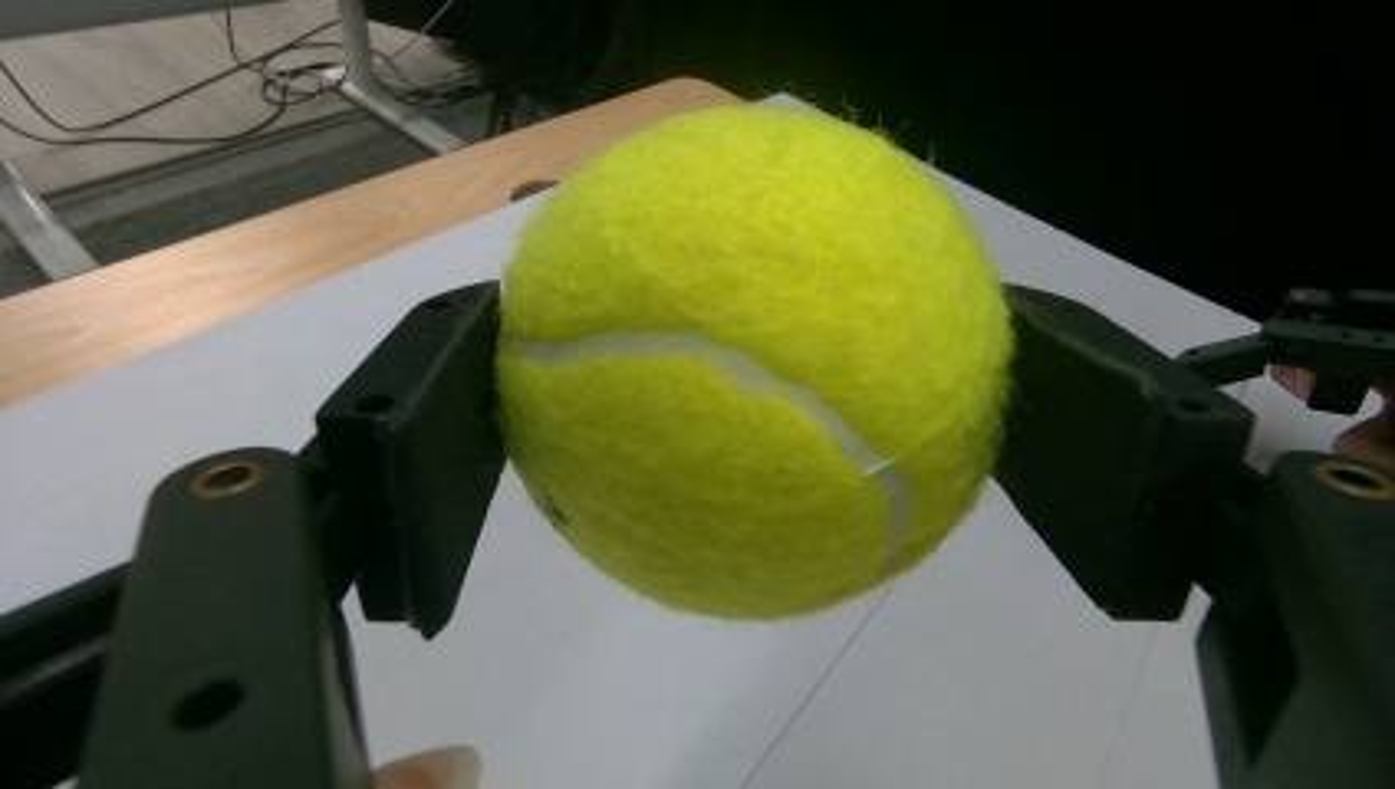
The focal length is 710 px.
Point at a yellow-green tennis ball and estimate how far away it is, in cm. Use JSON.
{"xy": [758, 336], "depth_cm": 7.8}
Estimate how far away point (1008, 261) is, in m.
0.481
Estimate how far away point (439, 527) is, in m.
0.082
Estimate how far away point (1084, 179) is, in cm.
94.3
